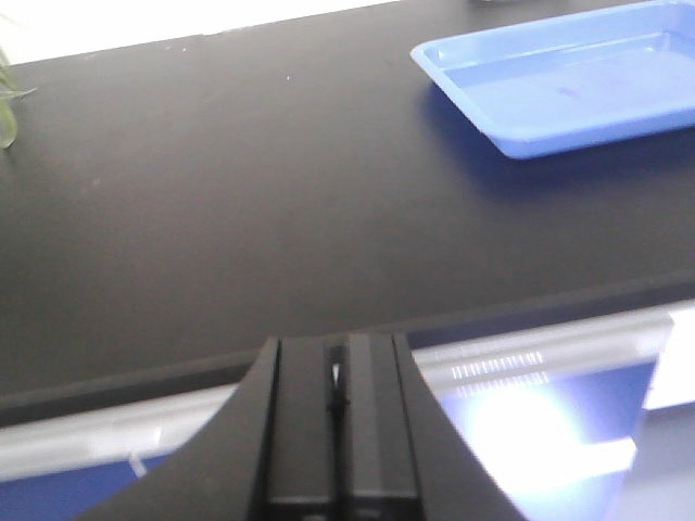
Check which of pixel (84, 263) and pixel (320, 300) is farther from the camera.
Farther: pixel (84, 263)
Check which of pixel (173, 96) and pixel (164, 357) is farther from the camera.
Farther: pixel (173, 96)
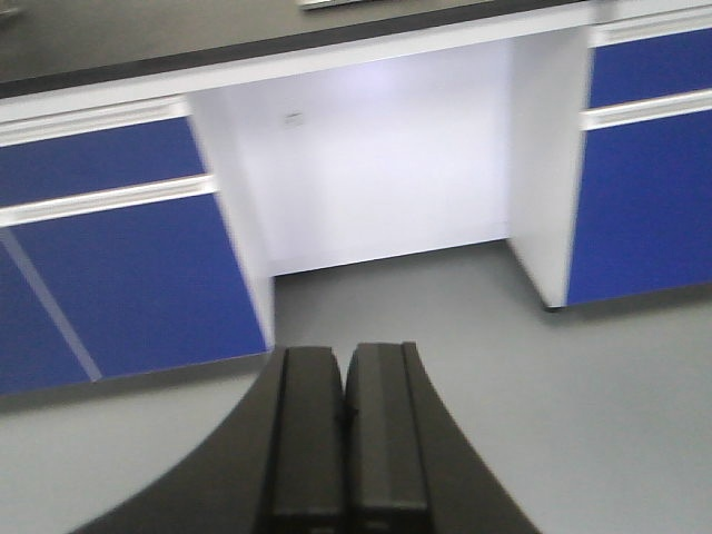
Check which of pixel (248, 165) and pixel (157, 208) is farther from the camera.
Farther: pixel (248, 165)
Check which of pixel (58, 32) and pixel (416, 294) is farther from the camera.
Farther: pixel (416, 294)
